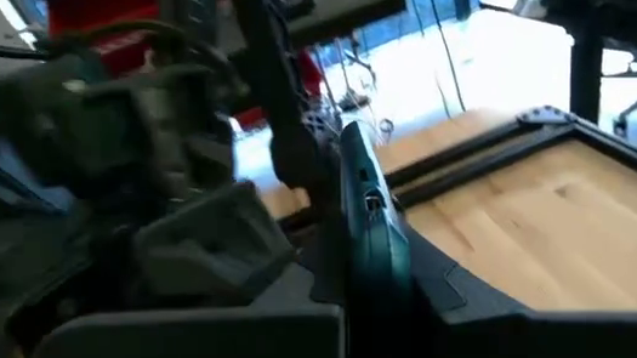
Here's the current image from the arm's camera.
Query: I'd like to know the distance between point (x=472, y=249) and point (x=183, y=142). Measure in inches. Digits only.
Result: 16
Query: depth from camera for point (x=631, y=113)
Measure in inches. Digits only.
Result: 64
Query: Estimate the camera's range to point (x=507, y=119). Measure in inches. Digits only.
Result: 25
